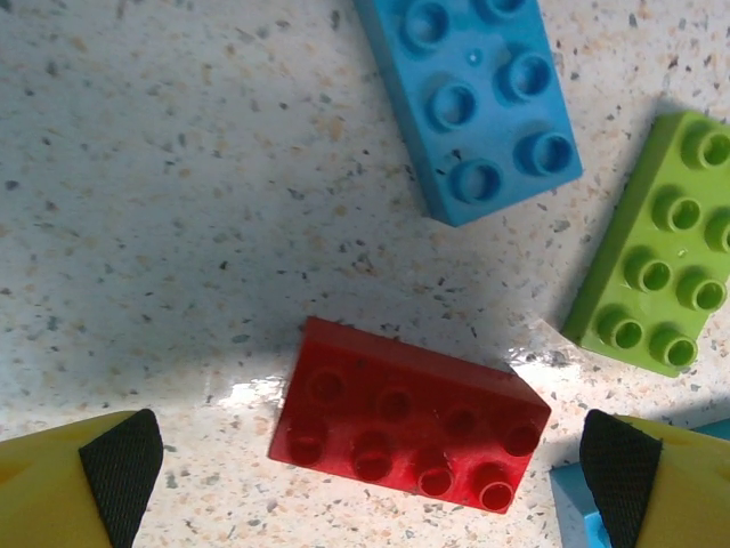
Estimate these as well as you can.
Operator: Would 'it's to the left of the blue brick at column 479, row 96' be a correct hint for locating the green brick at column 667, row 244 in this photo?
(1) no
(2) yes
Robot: 1
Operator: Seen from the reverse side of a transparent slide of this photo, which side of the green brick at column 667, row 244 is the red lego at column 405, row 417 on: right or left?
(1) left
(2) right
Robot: 2
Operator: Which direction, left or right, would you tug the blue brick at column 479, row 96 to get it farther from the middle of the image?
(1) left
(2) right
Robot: 2
